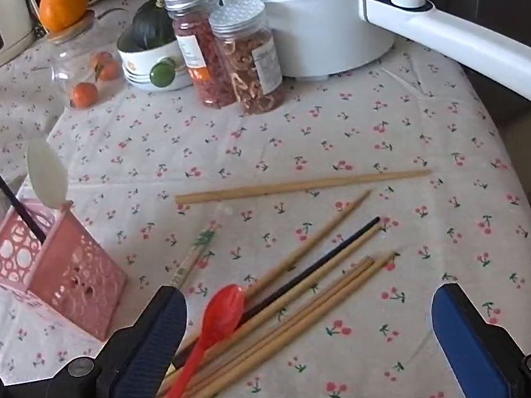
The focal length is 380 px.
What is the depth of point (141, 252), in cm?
31.2
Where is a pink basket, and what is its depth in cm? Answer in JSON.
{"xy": [67, 272], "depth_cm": 22.2}
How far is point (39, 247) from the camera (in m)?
0.257
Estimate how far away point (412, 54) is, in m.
0.449
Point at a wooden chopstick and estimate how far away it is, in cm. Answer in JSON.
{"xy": [239, 192], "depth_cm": 33.7}
